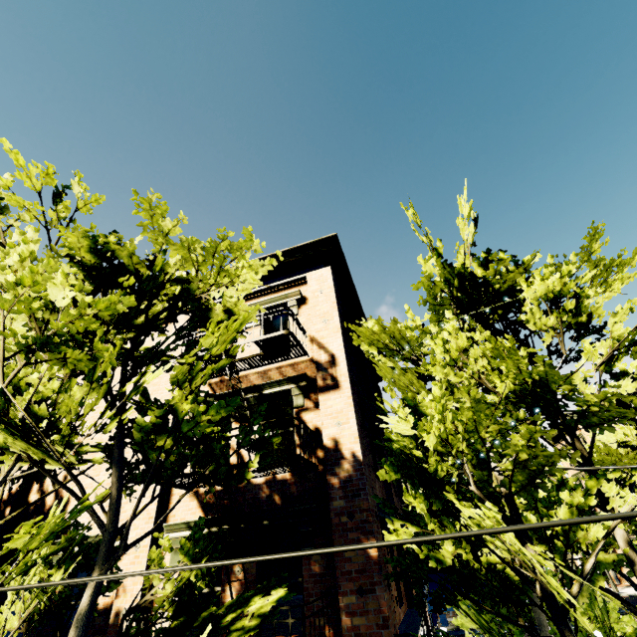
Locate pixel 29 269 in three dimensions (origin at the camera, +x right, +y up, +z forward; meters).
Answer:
(-2.66, 0.45, 2.93)

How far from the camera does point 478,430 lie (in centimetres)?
471

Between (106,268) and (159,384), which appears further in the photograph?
(159,384)

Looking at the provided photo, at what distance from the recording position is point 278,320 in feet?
33.8

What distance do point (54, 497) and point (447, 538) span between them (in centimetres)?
1172

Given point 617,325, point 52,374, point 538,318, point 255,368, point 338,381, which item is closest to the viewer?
point 617,325

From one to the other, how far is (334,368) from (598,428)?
5.18m

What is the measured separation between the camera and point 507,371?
16.9 ft

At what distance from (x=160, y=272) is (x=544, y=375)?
20.0 feet

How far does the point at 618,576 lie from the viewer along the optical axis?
34.1m

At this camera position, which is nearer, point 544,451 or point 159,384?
point 544,451

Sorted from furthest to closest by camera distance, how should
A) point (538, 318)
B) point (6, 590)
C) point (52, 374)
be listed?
point (538, 318), point (52, 374), point (6, 590)

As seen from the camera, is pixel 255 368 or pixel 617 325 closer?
pixel 617 325

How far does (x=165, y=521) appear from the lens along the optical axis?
7.73 meters

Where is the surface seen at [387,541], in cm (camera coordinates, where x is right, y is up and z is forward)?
(39, -126, 180)

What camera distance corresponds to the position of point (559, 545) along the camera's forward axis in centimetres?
891

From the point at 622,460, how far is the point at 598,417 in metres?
23.2

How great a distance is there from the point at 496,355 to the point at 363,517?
4.02 metres

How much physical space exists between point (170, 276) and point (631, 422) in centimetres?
736

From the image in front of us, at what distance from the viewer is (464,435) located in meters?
4.80

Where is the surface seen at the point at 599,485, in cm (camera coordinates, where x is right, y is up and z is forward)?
(457, -271, 518)

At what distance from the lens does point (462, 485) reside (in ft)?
15.7

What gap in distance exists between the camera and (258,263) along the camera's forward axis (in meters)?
5.43
